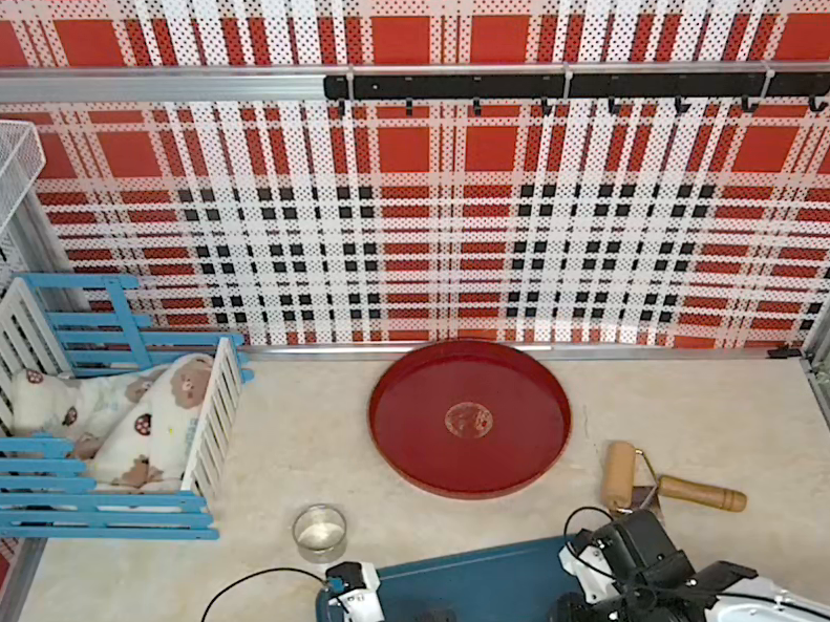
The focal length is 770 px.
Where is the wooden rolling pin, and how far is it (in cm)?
(631, 484), 105.2 cm
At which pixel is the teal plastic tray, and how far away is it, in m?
(326, 605), 0.947 m
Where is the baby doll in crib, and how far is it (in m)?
(133, 428), 1.055 m
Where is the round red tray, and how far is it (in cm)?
(482, 420), 114.3 cm
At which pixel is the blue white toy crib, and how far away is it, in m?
(57, 415), 1.059 m
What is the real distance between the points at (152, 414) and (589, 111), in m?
0.703
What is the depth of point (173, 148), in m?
1.007
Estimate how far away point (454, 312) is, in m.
1.267
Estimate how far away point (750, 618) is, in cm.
60.0
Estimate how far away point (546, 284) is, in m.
1.214
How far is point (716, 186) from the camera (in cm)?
106.3
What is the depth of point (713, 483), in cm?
107.2
